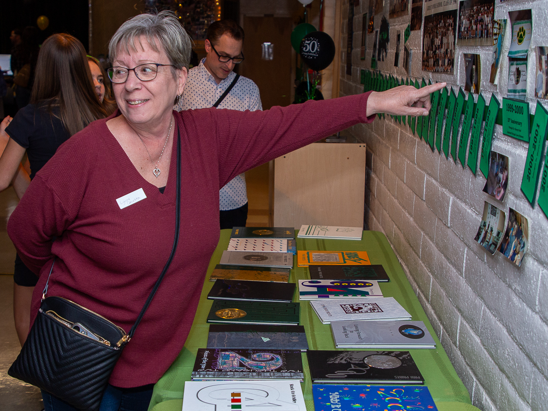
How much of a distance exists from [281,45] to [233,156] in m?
15.8

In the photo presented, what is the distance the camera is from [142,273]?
1.51 m

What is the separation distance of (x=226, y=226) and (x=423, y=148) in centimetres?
135

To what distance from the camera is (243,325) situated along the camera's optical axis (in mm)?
1831

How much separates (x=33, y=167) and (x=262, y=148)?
3.97 feet

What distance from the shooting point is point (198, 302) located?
1.83 meters

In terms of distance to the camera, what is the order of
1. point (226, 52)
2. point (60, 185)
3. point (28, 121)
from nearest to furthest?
point (60, 185) → point (28, 121) → point (226, 52)

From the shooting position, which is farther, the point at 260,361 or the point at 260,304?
the point at 260,304

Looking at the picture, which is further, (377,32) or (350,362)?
(377,32)

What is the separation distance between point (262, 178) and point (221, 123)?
6561mm

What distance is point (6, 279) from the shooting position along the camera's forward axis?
4.48 meters

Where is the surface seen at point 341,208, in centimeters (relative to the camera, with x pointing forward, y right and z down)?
(343, 36, 1)

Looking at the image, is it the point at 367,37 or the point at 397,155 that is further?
the point at 367,37

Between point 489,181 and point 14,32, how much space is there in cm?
1047

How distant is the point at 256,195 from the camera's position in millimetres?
7133

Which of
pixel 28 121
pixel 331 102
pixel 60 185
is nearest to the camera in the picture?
pixel 60 185

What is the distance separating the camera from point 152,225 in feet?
4.91

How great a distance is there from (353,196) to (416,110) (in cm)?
183

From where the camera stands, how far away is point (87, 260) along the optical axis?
1.55m

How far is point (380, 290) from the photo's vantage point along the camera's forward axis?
2082 millimetres

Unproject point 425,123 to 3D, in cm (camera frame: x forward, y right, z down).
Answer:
(204, 48, -26)

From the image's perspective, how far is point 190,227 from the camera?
1.55 meters

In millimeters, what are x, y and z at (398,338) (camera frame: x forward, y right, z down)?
(1717, 333, 356)
